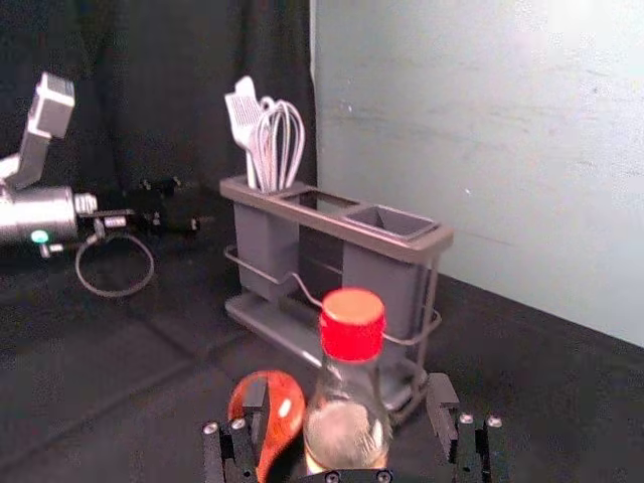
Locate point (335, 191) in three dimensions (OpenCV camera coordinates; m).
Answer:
(0.038, -0.136, 1.060)

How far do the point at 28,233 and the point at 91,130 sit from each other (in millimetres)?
454

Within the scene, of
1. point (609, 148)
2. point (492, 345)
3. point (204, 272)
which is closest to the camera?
point (492, 345)

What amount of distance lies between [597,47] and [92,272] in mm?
821

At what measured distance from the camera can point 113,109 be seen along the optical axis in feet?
2.643

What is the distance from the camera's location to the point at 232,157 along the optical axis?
97.9cm

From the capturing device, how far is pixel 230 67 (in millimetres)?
892

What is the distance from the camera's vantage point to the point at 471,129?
77.2 centimetres

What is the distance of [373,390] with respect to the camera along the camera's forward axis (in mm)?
191

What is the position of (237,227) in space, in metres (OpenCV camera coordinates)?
(-0.088, -0.015, 0.419)

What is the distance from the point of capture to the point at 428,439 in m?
0.322

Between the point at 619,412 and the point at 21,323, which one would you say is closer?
the point at 619,412

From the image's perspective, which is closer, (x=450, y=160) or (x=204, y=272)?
(x=204, y=272)

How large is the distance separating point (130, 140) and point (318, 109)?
45.4 cm

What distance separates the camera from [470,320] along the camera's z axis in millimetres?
476

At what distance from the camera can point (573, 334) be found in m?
0.453

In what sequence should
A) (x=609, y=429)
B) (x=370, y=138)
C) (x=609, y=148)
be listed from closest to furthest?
(x=609, y=429) → (x=609, y=148) → (x=370, y=138)

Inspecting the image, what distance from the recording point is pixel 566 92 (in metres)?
0.651

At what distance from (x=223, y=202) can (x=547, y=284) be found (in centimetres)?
67.8

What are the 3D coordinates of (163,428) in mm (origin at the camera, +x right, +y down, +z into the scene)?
(-131, 154, 325)

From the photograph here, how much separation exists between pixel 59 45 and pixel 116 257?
0.425 metres

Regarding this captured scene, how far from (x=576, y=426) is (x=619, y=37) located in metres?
0.572

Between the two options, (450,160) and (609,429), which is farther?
(450,160)
